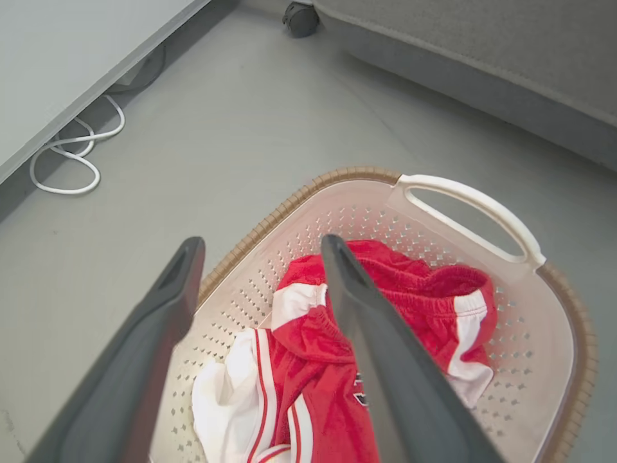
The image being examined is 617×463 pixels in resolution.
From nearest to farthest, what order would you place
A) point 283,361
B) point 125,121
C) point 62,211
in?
point 283,361
point 62,211
point 125,121

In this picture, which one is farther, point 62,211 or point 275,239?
point 62,211

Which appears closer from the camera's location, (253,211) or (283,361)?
(283,361)

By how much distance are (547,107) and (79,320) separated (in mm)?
614

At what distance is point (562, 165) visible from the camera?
432 millimetres

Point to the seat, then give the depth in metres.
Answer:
[502, 57], 0.331 metres

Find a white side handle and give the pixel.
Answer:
(470, 206)

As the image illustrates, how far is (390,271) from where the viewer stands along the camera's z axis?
0.943ft

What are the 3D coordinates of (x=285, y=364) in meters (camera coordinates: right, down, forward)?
(-0.021, 0.126, 0.298)

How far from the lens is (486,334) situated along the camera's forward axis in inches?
10.90

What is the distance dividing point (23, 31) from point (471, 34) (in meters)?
0.54

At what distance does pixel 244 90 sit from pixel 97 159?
27.9 centimetres

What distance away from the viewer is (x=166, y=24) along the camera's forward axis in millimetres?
500

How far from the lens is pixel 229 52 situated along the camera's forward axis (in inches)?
22.51

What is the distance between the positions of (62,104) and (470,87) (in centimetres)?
57.2

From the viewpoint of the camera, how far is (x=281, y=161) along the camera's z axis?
0.47 m

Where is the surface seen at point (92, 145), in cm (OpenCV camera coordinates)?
(-37.4, -15.0, 49.9)

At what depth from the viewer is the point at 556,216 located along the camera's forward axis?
0.40m

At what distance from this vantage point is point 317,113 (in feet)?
1.63
